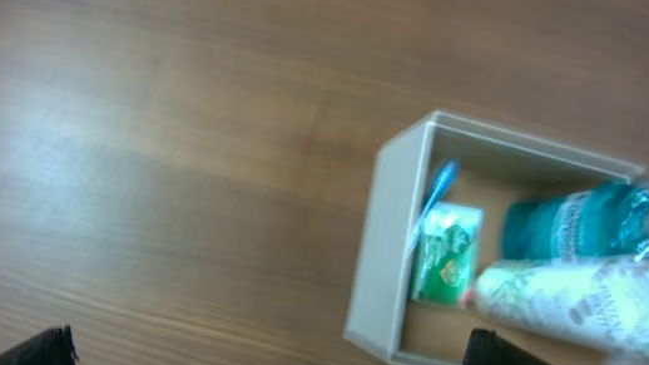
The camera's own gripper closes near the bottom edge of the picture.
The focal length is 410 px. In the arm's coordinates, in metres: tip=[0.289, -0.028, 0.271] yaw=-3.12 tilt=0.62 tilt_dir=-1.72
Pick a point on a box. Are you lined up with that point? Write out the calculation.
Box: at (516, 166)
Spot straight below the gripper: (231, 288)
Gap right in the image ~ 0.258 m
Gap up in the image ~ 0.114 m
Image right, in the arm's axes = (cos(yaw), sin(yaw)) = (cos(-3.12), sin(-3.12)) = (-1.000, -0.022)
Image up, in the arm's axes = (-sin(yaw), cos(yaw)) = (0.022, -1.000)
Move = gap right * image right + gap up * image up = 0.258 * (-1.000, -0.022) + 0.114 * (0.022, -1.000) = (-0.255, -0.120) m
Target = tip + move = (0.289, -0.028) + (-0.255, -0.120) = (0.034, -0.148) m
Distance to move = sqrt((-0.255)**2 + (-0.120)**2) = 0.282 m
Lined up (within 0.02 m)? 0.282 >= 0.02, so no
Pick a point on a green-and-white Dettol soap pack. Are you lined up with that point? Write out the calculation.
Green-and-white Dettol soap pack: at (444, 265)
Spot straight below the gripper: (231, 288)
Gap right in the image ~ 0.200 m
Gap up in the image ~ 0.024 m
Image right, in the arm's axes = (cos(yaw), sin(yaw)) = (cos(-3.12), sin(-3.12)) = (-1.000, -0.022)
Image up, in the arm's axes = (-sin(yaw), cos(yaw)) = (0.022, -1.000)
Move = gap right * image right + gap up * image up = 0.200 * (-1.000, -0.022) + 0.024 * (0.022, -1.000) = (-0.199, -0.028) m
Target = tip + move = (0.289, -0.028) + (-0.199, -0.028) = (0.090, -0.056) m
Distance to move = sqrt((-0.199)**2 + (-0.028)**2) = 0.201 m
Lined up (within 0.02 m)? 0.201 >= 0.02, so no
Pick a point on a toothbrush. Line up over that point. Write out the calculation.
Toothbrush: at (447, 173)
Spot straight below the gripper: (231, 288)
Gap right in the image ~ 0.214 m
Gap up in the image ~ 0.114 m
Image right, in the arm's axes = (cos(yaw), sin(yaw)) = (cos(-3.12), sin(-3.12)) = (-1.000, -0.022)
Image up, in the arm's axes = (-sin(yaw), cos(yaw)) = (0.022, -1.000)
Move = gap right * image right + gap up * image up = 0.214 * (-1.000, -0.022) + 0.114 * (0.022, -1.000) = (-0.211, -0.119) m
Target = tip + move = (0.289, -0.028) + (-0.211, -0.119) = (0.078, -0.147) m
Distance to move = sqrt((-0.211)**2 + (-0.119)**2) = 0.242 m
Lined up to begin with (within 0.02 m)? 0.242 >= 0.02, so no
